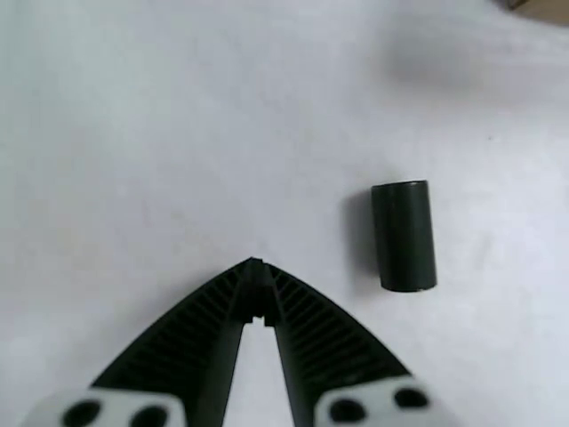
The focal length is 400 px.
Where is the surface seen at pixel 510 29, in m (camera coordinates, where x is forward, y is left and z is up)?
(0.143, -0.081, 0.065)

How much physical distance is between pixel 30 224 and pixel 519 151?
170mm

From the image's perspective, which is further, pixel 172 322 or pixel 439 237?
pixel 439 237

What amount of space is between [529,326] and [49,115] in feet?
0.601

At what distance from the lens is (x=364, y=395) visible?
0.248 ft

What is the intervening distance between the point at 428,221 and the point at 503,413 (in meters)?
0.082

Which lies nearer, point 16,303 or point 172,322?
point 172,322

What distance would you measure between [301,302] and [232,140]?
0.198ft

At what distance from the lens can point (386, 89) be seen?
0.461ft

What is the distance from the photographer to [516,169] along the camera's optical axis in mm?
146

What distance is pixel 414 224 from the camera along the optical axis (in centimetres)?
12.7

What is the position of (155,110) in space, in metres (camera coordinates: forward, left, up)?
(0.134, 0.043, 0.034)

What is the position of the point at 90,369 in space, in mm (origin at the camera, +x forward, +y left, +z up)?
(135, 65, -53)

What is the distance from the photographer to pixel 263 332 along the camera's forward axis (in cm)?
14.0

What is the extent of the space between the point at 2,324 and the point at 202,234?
7.1cm

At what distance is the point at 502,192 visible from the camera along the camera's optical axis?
0.146 metres

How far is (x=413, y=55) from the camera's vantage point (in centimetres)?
14.1

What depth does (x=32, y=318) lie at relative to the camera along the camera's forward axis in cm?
13.3

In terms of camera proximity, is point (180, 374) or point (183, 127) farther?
point (183, 127)

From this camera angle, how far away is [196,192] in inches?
5.35

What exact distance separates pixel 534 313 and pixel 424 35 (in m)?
0.109
